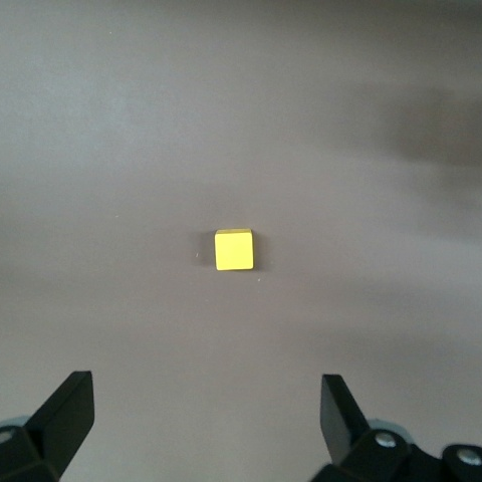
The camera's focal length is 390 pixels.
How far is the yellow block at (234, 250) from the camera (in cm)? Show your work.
Physical size ~ 5.4 cm
Opposite edges: (234, 229), (234, 269)
Size in the image = 269 - 229 = 40 px
Distance from the camera = focal length * physical size / size in the image = 390 * 5.4 / 40 = 52.6 cm
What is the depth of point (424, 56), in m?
0.520
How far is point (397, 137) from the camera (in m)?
0.537
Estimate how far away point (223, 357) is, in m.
0.599
